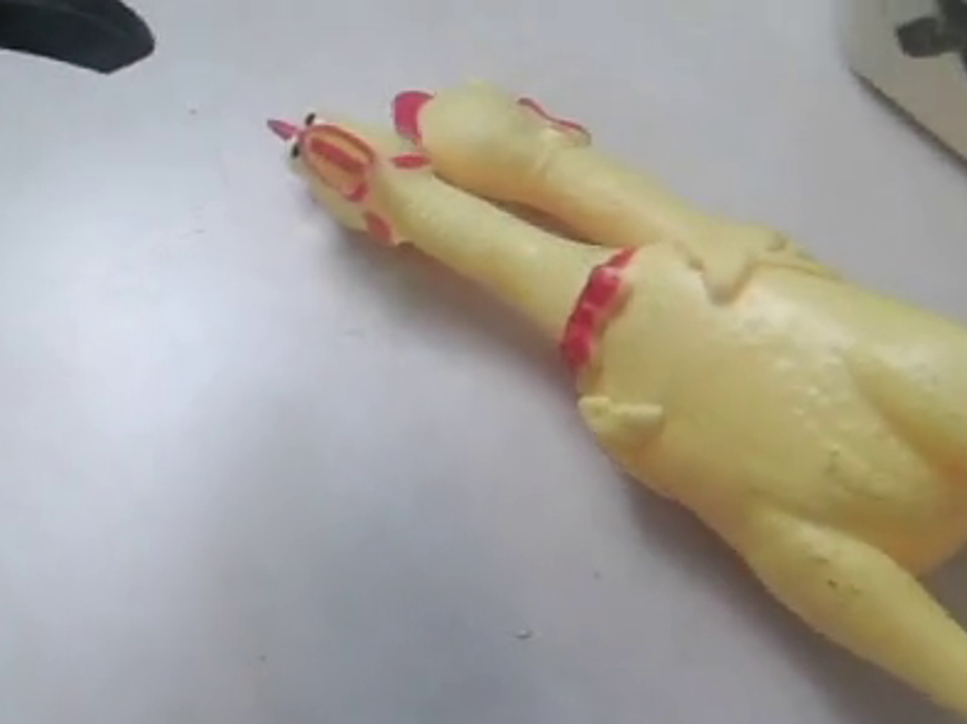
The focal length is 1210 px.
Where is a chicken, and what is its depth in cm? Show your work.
Pixel: (833, 423)
Edges: (663, 494), (799, 253)
Size in pixels = √((799 - 663)² + (494 - 253)²) = 277 px
Physical size ≈ 7.9 cm
Distance = focal length · physical size / size in pixels = 1210 · 7.9 / 277 = 34.5 cm
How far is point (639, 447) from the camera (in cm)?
37.1
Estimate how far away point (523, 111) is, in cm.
44.5
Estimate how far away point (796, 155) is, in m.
0.455
